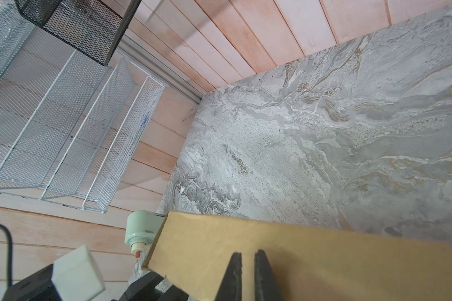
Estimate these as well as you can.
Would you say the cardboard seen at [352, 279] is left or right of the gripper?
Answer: right
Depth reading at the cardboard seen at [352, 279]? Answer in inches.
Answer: 2.6 in
